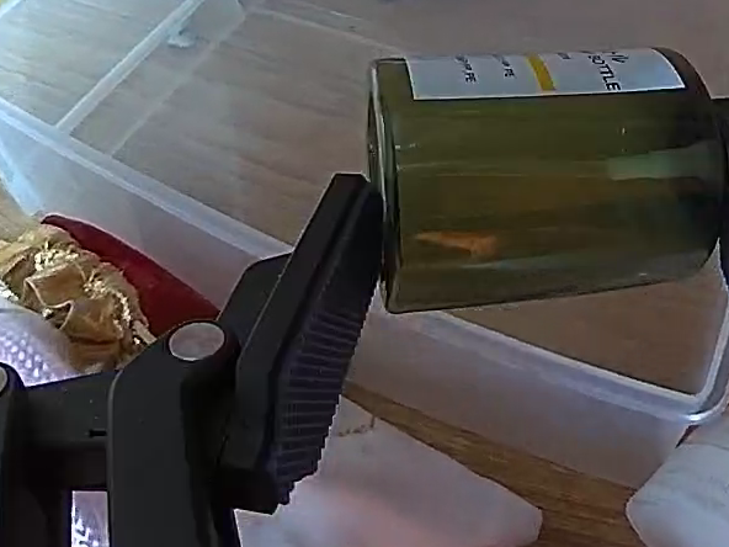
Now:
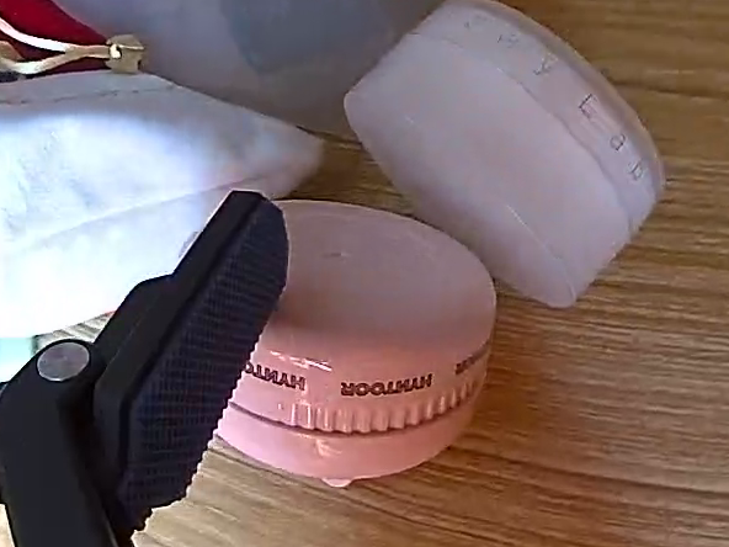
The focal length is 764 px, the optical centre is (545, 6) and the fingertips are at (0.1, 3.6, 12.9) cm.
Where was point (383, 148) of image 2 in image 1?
[666, 542]
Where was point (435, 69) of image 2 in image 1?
out of view
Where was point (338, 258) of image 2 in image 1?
out of view
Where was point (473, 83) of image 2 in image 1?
out of view
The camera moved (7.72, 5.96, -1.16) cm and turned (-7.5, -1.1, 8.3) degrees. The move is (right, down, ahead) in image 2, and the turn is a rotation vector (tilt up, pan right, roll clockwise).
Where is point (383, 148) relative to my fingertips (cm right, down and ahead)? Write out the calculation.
Same point in image 1: (666, 542)
Lens distortion: too large to triangulate
Depth by eye ≈ 14.8 cm
Right of the camera = (x - centre x) × depth / focal length = (383 - 545) × 14.8 / 764 = -3.1 cm
Down from the camera = (y - centre y) × depth / focal length = (148 - 6) × 14.8 / 764 = 2.8 cm
From the fingertips = (right, down, depth) - fingertips = (-3.1, 2.8, 14.8) - (0.1, 3.6, 12.9) = (-3.2, -0.8, 1.9) cm
Would the fingertips close on that exact spot? no
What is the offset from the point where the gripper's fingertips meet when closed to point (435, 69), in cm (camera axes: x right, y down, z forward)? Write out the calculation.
Same point in image 1: out of view, so can't triangulate
Depth by eye ≈ 14.1 cm
Right of the camera = (x - centre x) × depth / focal length = (435 - 545) × 14.1 / 764 = -2.0 cm
Down from the camera = (y - centre y) × depth / focal length = (69 - 6) × 14.1 / 764 = 1.2 cm
From the fingertips = (right, down, depth) - fingertips = (-2.0, 1.2, 14.1) - (0.1, 3.6, 12.9) = (-2.1, -2.4, 1.2) cm
Would the fingertips close on that exact spot? no
